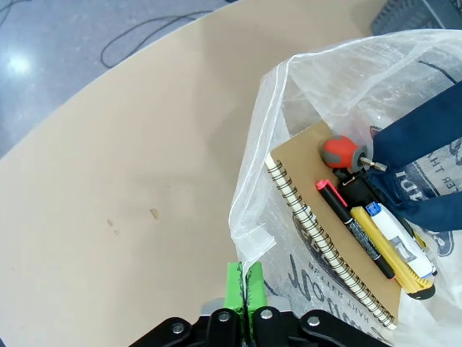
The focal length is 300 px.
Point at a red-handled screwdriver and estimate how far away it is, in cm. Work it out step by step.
Location: (347, 155)
Opposite edges: (350, 171), (356, 145)
Size in the image = sqrt((356 - 350)**2 + (171 - 145)**2) = 27 px
True size ~ 2.5 cm
Depth = focal length * true size / size in the image = 300 * 2.5 / 27 = 27.8 cm
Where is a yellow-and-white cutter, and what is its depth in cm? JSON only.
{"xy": [398, 253], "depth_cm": 26.7}
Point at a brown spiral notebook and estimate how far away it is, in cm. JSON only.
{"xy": [326, 239], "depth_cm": 24.3}
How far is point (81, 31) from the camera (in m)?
1.141
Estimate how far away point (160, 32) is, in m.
1.178
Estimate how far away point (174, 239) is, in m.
0.345
